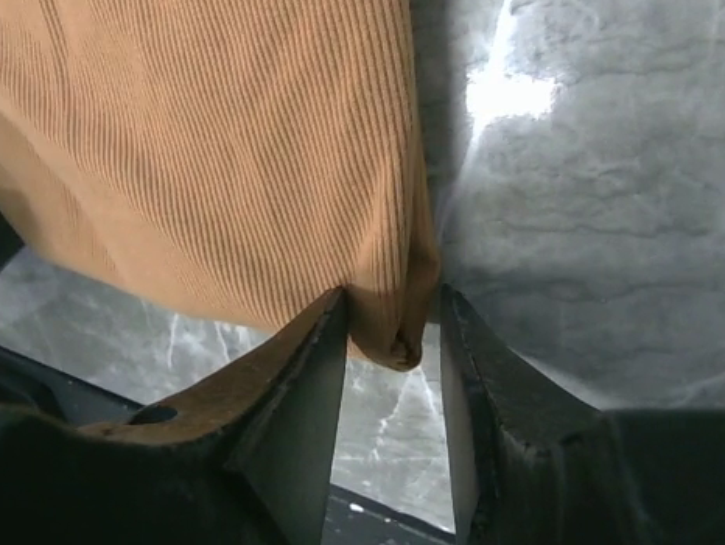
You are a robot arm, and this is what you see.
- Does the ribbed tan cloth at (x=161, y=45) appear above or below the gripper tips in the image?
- The ribbed tan cloth at (x=161, y=45) appears above the gripper tips in the image.
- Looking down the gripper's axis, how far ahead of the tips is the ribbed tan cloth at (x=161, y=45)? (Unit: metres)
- Along where the gripper points, the separation between its tips and the ribbed tan cloth at (x=161, y=45) is 0.047 m.
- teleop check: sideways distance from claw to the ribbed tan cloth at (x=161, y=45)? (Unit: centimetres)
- The left/right gap between the gripper fingers and the ribbed tan cloth at (x=161, y=45) measures 5.6 cm left.
